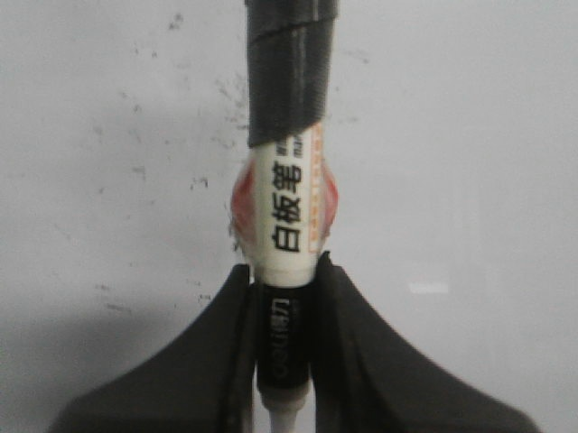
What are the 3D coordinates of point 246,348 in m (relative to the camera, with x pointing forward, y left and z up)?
(0.086, 0.008, -0.029)

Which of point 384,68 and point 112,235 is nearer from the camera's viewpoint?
point 384,68

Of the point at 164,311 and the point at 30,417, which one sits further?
the point at 30,417

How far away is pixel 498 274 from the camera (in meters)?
0.237

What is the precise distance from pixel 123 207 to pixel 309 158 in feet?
0.462

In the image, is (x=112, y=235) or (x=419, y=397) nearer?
(x=419, y=397)

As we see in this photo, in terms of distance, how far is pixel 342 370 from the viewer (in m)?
0.080

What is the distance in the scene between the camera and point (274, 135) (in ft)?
0.325

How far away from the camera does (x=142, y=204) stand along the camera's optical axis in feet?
0.701

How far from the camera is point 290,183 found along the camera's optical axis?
4.06 inches

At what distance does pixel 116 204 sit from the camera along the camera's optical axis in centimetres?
21.3

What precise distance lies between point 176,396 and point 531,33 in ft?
0.651

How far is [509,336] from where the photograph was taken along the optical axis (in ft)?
0.832

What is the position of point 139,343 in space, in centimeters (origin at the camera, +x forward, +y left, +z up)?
(24.7, 8.3, -8.1)

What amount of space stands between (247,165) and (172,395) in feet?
0.193

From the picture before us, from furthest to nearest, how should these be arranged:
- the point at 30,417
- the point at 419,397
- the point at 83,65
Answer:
the point at 30,417, the point at 83,65, the point at 419,397

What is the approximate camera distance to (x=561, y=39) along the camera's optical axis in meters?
0.190

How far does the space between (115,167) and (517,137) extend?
0.186m

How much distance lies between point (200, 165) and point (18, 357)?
154 mm

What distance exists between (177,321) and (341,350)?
0.584 feet

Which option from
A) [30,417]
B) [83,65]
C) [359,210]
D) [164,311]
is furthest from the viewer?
[30,417]

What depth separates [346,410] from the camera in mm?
76

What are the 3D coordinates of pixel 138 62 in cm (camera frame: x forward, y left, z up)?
(18.8, 6.4, 5.6)
